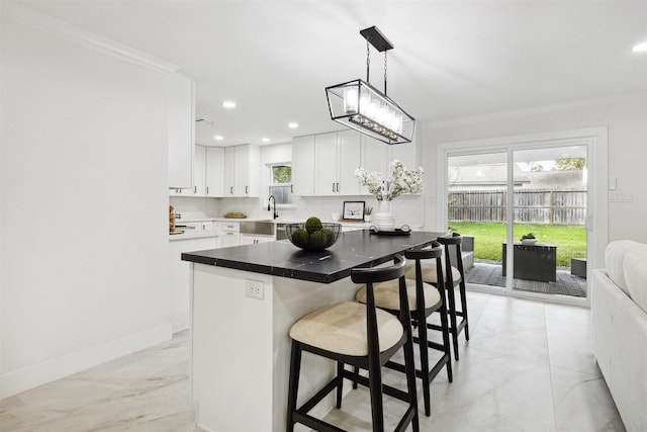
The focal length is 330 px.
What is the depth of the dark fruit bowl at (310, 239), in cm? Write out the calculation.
Opposite edges: (286, 233), (341, 232)
True span ≈ 31.8 cm
Span in the image = √((341 - 286)² + (233 - 232)²) = 55 px
Depth = focal length × true span / span in the image = 330 × 31.8 / 55 = 190.8 cm
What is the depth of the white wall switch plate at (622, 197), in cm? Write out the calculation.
Opposite edges: (608, 196), (633, 196)
True span ≈ 27.8 cm
Span in the image = 633 - 608 = 25 px
Depth = focal length × true span / span in the image = 330 × 27.8 / 25 = 367.0 cm
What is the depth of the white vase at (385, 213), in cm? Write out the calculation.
Opposite edges: (384, 200), (384, 230)
True span ≈ 29.0 cm
Span in the image = 230 - 200 = 30 px
Depth = focal length × true span / span in the image = 330 × 29.0 / 30 = 319.0 cm
